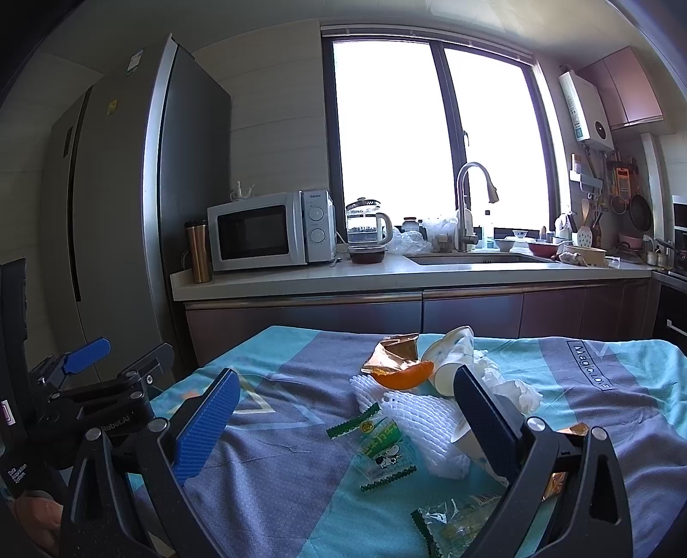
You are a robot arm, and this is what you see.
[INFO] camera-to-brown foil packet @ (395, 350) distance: 415 mm
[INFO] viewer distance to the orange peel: 298 mm
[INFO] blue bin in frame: False
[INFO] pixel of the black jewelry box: Not found
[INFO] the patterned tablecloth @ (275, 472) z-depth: 201 mm
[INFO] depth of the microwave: 846 mm
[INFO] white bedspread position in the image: No white bedspread in this image
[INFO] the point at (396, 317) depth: 706 mm
